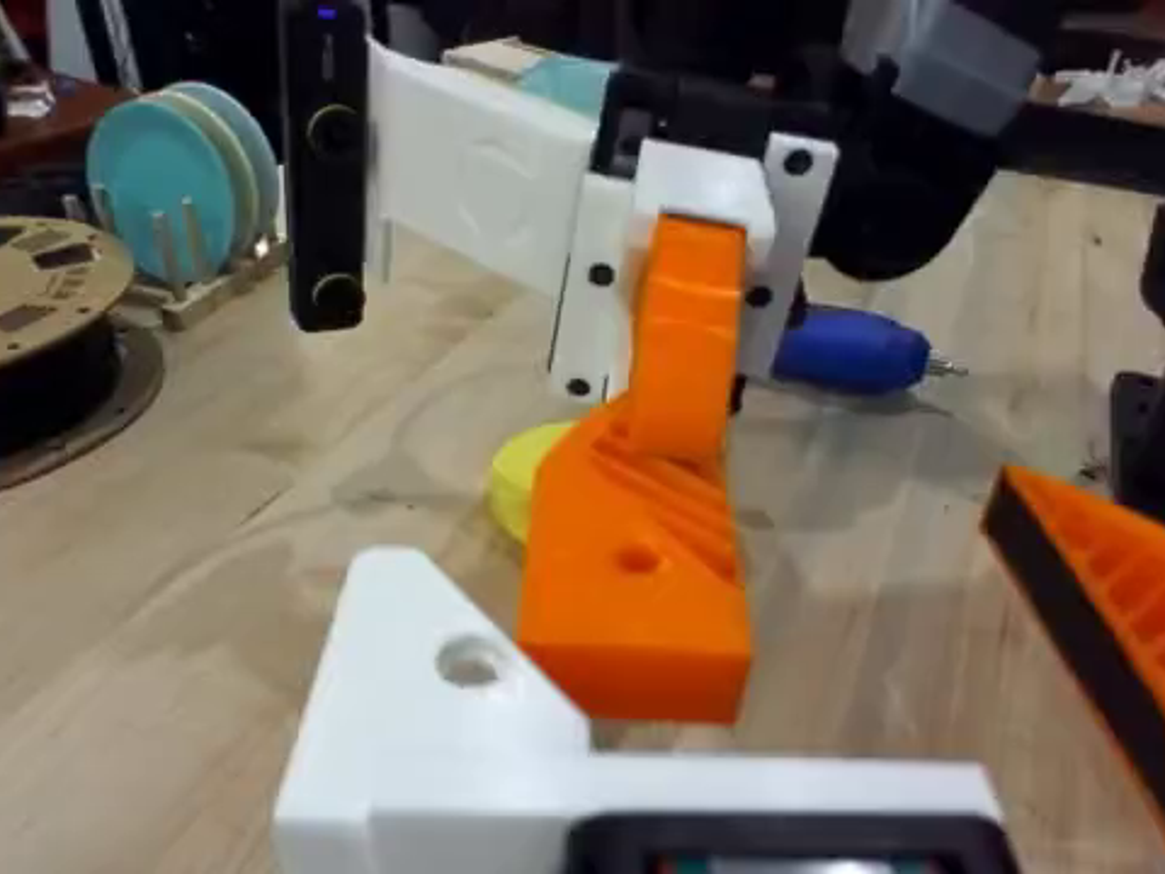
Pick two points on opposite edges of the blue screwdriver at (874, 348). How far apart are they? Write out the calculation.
Real size ≈ 4.6 cm
Opposite edges: (865, 394), (881, 315)
Size in pixels = √((881 - 865)² + (394 - 315)²) = 81 px
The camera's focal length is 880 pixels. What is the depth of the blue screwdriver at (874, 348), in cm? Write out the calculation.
Distance = focal length × real size / size in pixels = 880 × 4.6 / 81 = 50.0 cm
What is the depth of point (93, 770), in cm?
31.3
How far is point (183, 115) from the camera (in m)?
0.55
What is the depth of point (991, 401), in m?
0.53
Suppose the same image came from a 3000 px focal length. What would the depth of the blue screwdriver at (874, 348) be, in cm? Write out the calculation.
Distance = focal length × real size / size in pixels = 3000 × 4.6 / 81 = 170.4 cm
